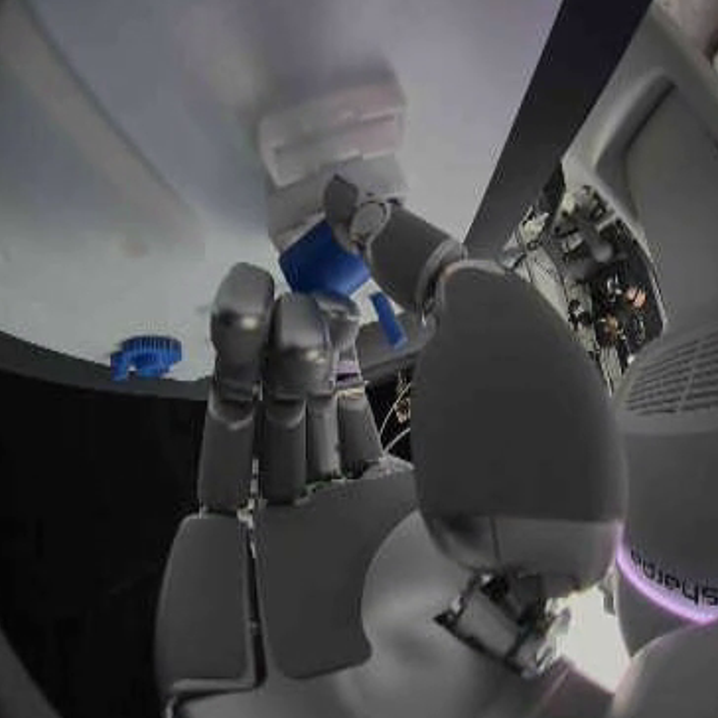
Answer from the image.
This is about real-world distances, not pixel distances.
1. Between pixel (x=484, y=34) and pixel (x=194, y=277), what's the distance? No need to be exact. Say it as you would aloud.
One hundred eighty-six millimetres.
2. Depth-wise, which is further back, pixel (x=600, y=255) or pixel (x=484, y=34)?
Pixel (x=600, y=255).
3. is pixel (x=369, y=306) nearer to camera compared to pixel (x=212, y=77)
No.
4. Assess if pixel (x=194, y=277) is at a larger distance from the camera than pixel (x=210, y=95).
Yes.
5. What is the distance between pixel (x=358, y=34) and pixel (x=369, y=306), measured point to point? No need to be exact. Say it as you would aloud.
Two hundred twenty-six millimetres.
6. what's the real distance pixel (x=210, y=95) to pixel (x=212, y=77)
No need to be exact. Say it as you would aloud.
Six millimetres.
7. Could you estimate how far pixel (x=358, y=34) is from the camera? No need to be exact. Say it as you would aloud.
Fifty-eight millimetres.
